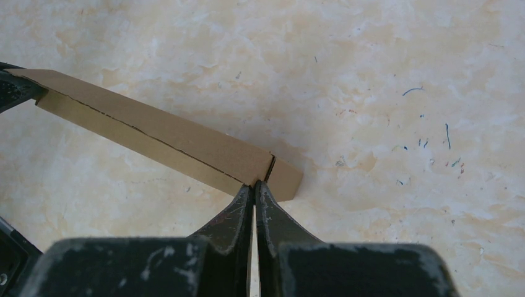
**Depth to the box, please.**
15.2 centimeters.

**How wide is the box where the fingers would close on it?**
3.2 centimeters.

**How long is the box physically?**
22.1 centimeters.

